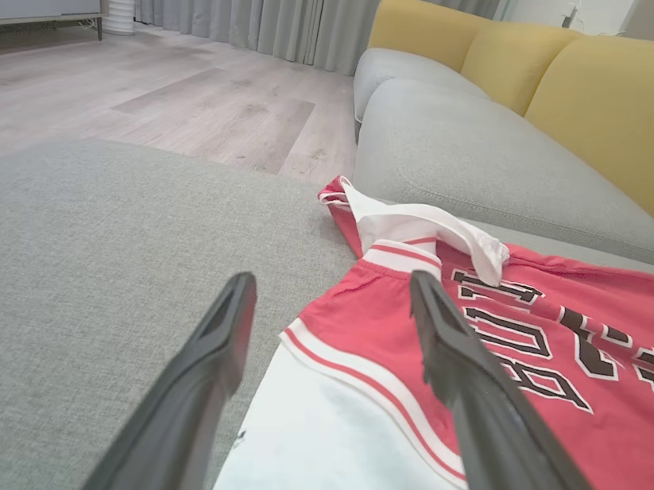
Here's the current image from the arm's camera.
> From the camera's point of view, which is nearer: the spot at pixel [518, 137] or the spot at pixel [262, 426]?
The spot at pixel [262, 426].
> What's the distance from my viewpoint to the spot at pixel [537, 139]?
98 cm.
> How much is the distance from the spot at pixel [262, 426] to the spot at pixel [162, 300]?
10 cm.
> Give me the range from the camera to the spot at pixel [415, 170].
65 cm.
